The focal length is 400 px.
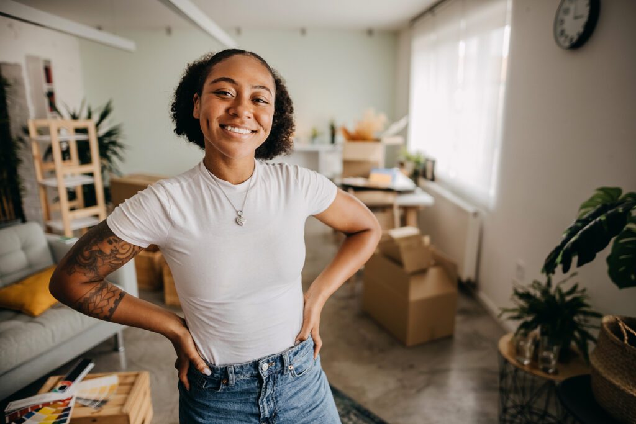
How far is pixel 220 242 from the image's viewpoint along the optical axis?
2.77 ft

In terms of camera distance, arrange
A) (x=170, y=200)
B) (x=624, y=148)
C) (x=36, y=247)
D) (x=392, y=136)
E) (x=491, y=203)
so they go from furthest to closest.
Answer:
1. (x=392, y=136)
2. (x=491, y=203)
3. (x=36, y=247)
4. (x=624, y=148)
5. (x=170, y=200)

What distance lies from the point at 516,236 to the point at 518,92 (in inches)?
39.2

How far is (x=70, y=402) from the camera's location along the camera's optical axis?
1.59 m

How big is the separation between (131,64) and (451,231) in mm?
5607

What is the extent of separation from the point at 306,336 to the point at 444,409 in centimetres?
151

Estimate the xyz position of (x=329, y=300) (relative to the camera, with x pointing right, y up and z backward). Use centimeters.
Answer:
(10, -75, -334)

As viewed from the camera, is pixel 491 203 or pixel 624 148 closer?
pixel 624 148

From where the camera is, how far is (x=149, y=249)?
11.9 ft

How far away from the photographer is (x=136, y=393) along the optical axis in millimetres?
1707

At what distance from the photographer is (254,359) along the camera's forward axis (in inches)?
36.2

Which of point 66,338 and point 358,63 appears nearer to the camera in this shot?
point 66,338

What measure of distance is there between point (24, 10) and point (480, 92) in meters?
3.28

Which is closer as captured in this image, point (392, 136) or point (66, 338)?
point (66, 338)

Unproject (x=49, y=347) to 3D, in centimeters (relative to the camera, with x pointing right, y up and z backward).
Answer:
(-144, -73, -213)

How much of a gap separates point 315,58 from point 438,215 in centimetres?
353

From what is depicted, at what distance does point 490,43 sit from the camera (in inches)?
127

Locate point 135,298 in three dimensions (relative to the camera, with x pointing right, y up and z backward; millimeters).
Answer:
(-432, -204, -935)

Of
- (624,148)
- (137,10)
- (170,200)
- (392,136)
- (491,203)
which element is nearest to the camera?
(170,200)

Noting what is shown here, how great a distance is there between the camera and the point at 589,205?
156 centimetres

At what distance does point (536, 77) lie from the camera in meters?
2.53

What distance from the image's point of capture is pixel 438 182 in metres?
4.50

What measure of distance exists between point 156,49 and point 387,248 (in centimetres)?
545
